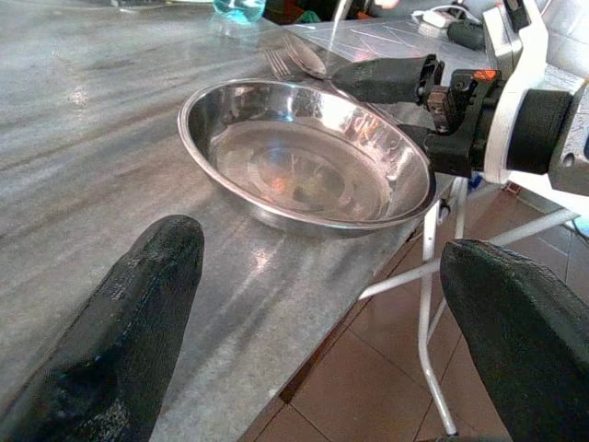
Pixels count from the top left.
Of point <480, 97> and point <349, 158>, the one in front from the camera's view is point <480, 97>.
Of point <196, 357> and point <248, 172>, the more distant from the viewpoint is point <248, 172>.
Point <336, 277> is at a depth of 18.9 cm.
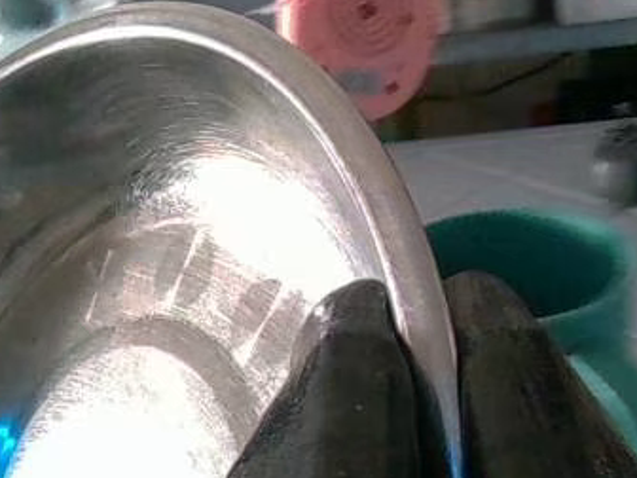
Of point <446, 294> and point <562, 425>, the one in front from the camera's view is point <562, 425>.
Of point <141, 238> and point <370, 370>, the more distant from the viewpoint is point <141, 238>.
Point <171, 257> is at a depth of 15.7 cm.
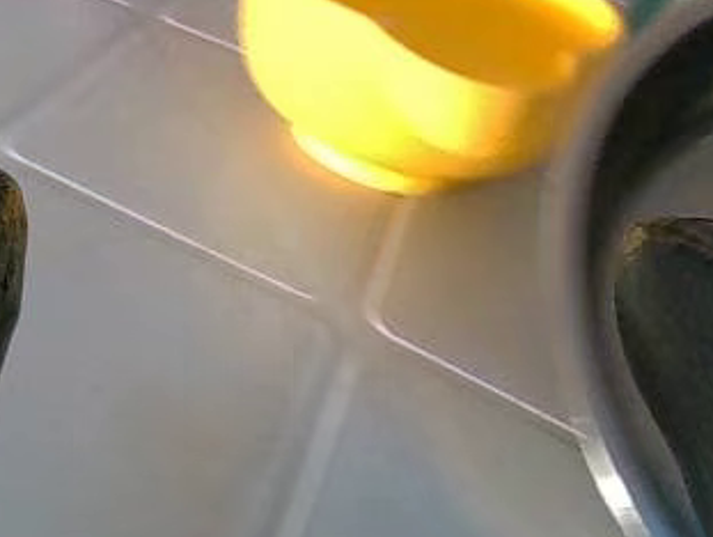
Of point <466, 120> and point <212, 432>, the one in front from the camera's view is point <212, 432>.
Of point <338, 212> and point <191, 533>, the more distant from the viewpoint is point <338, 212>.
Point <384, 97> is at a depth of 22.3 cm.
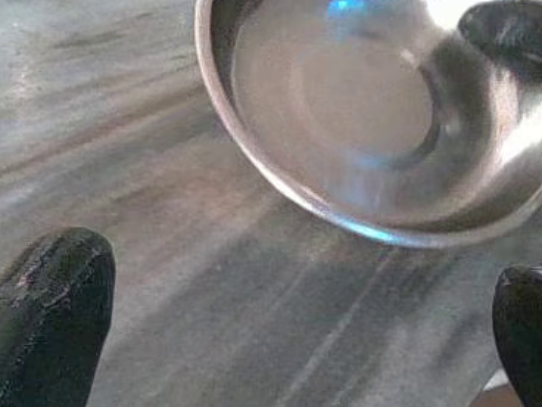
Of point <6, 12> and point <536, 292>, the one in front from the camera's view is point <536, 292>.
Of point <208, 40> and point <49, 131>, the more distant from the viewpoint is point <49, 131>.
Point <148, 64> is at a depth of 31.7 cm.
